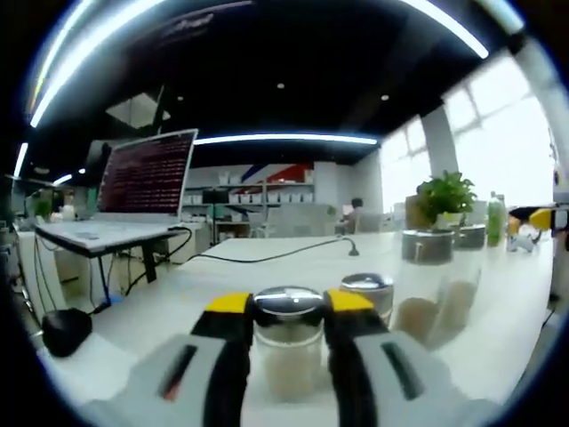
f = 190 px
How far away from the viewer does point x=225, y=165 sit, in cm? 524.6 centimeters
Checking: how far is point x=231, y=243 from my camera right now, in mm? 955 millimeters
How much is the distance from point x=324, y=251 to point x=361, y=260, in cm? 19.6 centimeters
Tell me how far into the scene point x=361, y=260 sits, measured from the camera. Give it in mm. 525 millimeters
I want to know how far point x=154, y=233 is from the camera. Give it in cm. 25.6 centimeters
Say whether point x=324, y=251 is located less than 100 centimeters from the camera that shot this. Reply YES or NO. YES
